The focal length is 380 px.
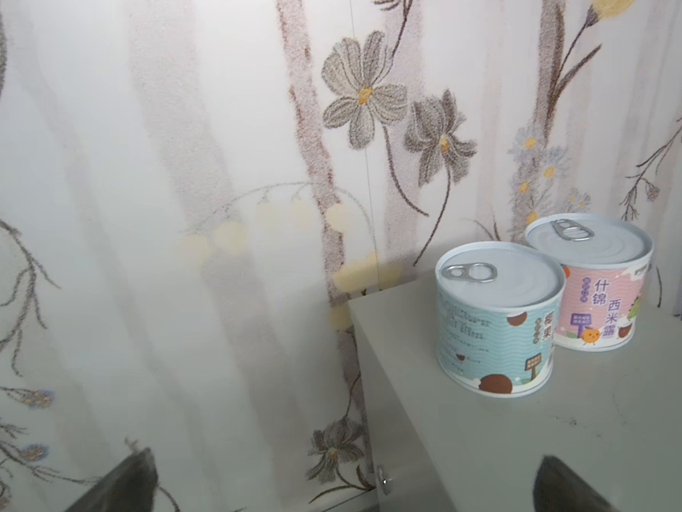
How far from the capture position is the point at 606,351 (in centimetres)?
25.6

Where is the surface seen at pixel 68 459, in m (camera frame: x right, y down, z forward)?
(-0.294, 0.204, 0.415)

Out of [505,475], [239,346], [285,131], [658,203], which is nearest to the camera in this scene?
[505,475]

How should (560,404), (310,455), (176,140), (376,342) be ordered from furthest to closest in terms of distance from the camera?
(310,455)
(176,140)
(376,342)
(560,404)

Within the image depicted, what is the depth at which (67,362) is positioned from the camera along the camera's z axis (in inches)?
14.91

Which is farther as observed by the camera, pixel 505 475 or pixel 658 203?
pixel 658 203

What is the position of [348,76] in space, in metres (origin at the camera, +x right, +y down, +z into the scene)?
(0.008, -0.165, 0.373)

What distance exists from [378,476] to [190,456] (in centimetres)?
22.8

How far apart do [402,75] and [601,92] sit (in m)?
0.28

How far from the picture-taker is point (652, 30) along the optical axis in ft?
1.54

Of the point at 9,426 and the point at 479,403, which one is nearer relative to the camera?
the point at 479,403

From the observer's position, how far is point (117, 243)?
0.36m

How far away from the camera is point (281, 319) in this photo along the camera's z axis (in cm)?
44.6

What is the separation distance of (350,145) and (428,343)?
21.1 centimetres

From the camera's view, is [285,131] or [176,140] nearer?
[176,140]

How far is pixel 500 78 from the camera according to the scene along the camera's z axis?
1.408 ft

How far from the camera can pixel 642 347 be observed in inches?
10.02

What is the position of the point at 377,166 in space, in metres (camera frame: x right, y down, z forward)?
(0.041, -0.093, 0.419)

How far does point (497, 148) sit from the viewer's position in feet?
1.52

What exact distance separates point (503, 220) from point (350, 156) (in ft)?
0.77

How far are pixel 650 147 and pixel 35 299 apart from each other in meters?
0.77

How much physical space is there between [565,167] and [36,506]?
735 mm

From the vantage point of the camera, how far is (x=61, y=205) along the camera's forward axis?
0.33 metres
